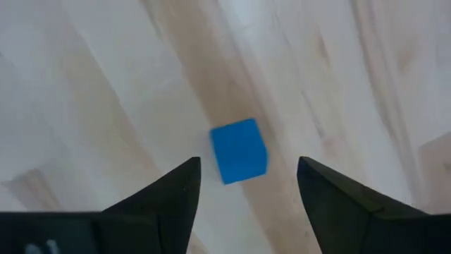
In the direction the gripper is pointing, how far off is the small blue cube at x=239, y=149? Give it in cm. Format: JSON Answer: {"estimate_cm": 3.5}
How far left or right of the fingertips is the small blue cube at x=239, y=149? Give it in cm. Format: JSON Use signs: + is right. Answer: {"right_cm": -0.3}
